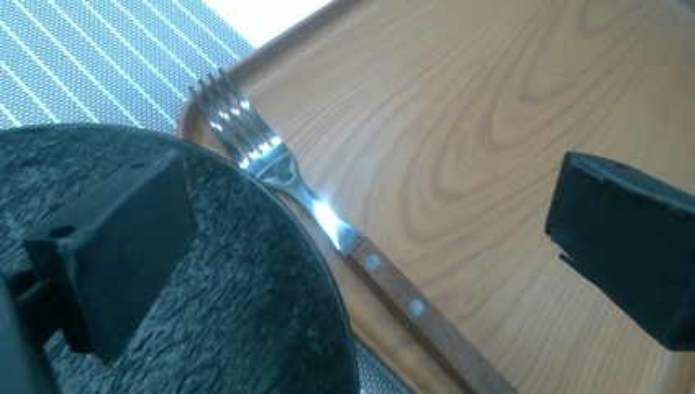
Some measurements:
Q: Can you measure the shiny steel fork @ (279, 168) to the spot at pixel (412, 69)? Round it. Reply in plain English.
A: From the shiny steel fork @ (279, 168) to the spot at pixel (412, 69) it is 0.10 m.
Q: I want to know how far the round black plate @ (238, 296) is from the camera. Round it. Reply in plain English.
A: The round black plate @ (238, 296) has a depth from the camera of 0.14 m.
Q: What distance separates the round black plate @ (238, 296) from the brown wood-grain tray @ (490, 123)? Round it. Reply in plain English.
A: distance from the round black plate @ (238, 296) to the brown wood-grain tray @ (490, 123) is roughly 0.16 m
Q: Estimate the camera's range to the spot at pixel (292, 156). Round it. Reply in plain English.
A: From where the picture was taken, the spot at pixel (292, 156) is about 0.17 m away.
Q: From where this photo was taken, how far away is the spot at pixel (522, 138)? Round it. Reply in plain English.
A: The camera's distance to the spot at pixel (522, 138) comes out to 0.21 m.
Q: Would you say the shiny steel fork @ (279, 168) sits under 0.11 m away from the camera? True or false?
A: False.
Q: In three-dimensional space, how far apart are the spot at pixel (522, 138) and the spot at pixel (559, 76)? Round it. Reply in plain English.
A: Between the spot at pixel (522, 138) and the spot at pixel (559, 76), the distance is 0.06 m.
Q: How far away does the brown wood-grain tray @ (490, 123) sit from the point where this was shot? Round it. Reply in plain English.
A: The range from the camera to the brown wood-grain tray @ (490, 123) is 0.21 m.
